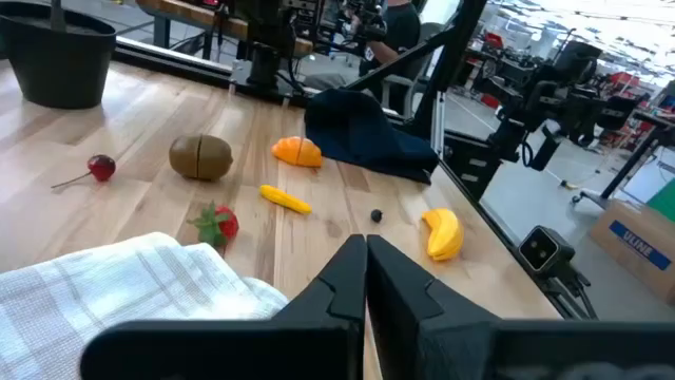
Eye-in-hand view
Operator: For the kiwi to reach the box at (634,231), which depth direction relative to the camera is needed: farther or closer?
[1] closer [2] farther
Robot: [2]
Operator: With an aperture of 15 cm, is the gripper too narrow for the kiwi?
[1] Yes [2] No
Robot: [2]
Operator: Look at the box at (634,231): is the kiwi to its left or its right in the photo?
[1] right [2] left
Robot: [2]
